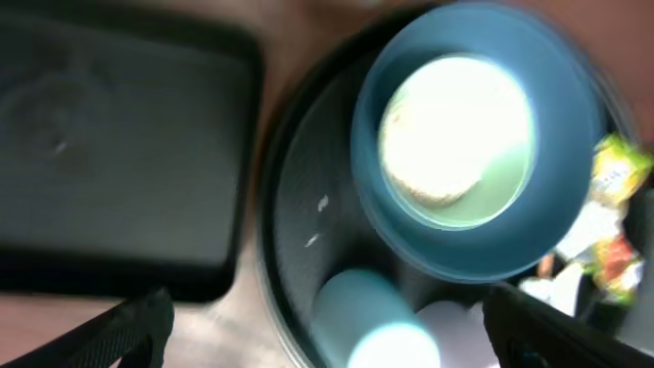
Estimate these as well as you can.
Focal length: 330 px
### how far forward must the claw go to be level with the bowl located at (473, 240)
A rough figure will do.
16 centimeters

### Sideways distance, fingertips to the bowl located at (473, 240)? A rough figure will do.
Right by 12 centimeters

### Left/right offset of the black rectangular tray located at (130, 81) with respect to the end effector? A rough figure will do.
Left by 14 centimeters

### What is the vertical displacement of the black rectangular tray from the gripper axis in the tool frame? A rough figure will do.
Up by 4 centimeters

### Looking down the gripper's axis, how far ahead of the tips is the black rectangular tray? A rough figure will do.
17 centimeters

